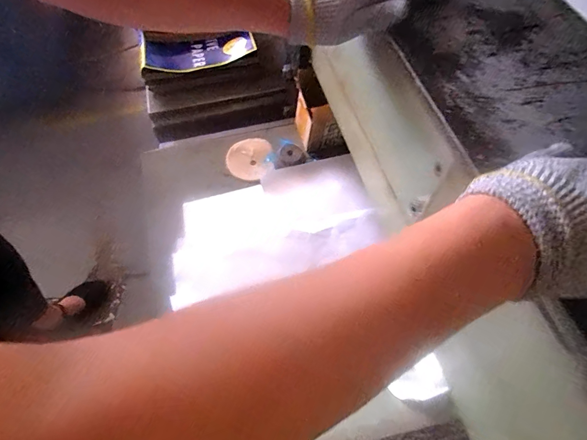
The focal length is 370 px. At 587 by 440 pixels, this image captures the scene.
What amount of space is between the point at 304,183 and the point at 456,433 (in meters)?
0.455

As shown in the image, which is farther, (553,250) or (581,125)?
(581,125)

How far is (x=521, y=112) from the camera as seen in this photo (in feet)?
1.048

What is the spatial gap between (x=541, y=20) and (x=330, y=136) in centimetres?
42.5

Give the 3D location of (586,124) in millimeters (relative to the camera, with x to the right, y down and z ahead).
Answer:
(231, -76, 316)

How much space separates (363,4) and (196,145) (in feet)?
1.871

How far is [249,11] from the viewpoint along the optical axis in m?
0.380

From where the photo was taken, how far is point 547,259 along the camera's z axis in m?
0.204

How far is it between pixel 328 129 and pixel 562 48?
1.445ft

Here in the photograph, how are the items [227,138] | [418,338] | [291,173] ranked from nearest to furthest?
[418,338] < [291,173] < [227,138]

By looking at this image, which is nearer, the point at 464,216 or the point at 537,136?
the point at 464,216

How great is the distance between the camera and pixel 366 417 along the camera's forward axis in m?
0.517

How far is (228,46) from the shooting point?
0.919 metres

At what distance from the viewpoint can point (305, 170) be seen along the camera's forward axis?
747 mm

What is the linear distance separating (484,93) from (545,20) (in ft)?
0.409

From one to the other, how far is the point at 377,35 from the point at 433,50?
54 mm

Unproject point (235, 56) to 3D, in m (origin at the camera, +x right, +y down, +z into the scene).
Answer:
(-0.150, -0.412, 0.920)

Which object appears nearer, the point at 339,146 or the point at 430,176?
the point at 430,176

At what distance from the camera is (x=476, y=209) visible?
8.26 inches

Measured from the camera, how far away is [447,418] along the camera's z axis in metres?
0.494

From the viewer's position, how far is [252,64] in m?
0.910

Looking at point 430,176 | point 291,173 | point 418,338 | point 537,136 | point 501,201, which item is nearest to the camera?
point 418,338

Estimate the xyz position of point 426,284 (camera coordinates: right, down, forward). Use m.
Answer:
(0.068, 0.033, 0.199)
